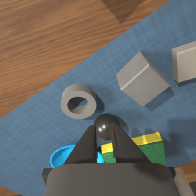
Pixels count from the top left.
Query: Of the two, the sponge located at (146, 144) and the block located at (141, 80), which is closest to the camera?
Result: The block.
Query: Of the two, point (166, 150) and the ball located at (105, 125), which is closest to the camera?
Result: The ball located at (105, 125).
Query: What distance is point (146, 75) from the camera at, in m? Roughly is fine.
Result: Roughly 0.18 m.
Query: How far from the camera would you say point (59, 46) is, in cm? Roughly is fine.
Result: That's 20 cm.
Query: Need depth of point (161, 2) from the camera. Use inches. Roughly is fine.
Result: 7 in, roughly.
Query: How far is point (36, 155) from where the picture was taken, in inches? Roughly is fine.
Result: 13 in or so.
